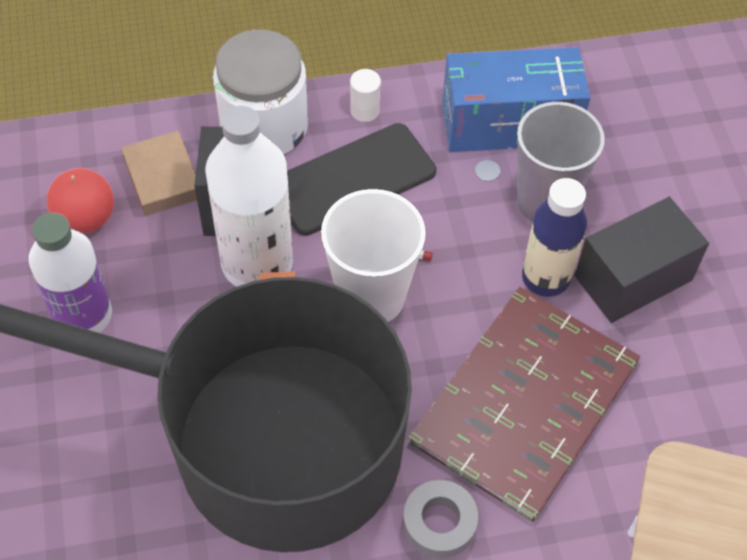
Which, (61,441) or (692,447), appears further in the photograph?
(61,441)

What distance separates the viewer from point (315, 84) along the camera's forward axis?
128.8 centimetres

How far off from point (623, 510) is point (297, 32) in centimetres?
158.7

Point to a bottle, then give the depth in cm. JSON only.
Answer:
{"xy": [68, 274], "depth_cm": 104.1}

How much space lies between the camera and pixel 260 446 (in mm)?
1071

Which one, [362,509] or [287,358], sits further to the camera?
[287,358]

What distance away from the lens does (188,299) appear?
45.31 inches

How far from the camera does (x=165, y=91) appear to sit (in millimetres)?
2354

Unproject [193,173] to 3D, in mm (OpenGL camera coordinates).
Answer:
(-174, 103, -1201)

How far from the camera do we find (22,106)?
2329mm

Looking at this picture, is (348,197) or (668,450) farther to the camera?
(348,197)

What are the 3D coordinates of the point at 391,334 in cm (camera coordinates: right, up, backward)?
(1.5, -4.4, -100.6)

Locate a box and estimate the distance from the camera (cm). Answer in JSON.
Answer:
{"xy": [640, 259], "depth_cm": 110.3}

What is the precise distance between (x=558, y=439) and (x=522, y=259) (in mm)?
191

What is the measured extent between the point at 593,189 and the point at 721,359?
212 millimetres

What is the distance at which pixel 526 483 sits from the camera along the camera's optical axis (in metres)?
1.05

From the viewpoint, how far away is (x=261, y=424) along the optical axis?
3.549ft

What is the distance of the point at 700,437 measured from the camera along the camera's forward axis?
1087 millimetres

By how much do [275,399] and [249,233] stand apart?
5.82 inches
